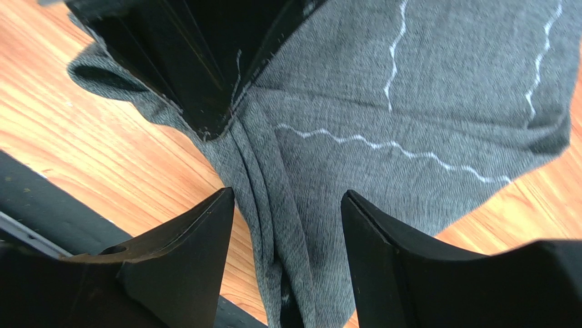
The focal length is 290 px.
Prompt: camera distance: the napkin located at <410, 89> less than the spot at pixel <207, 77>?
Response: No.

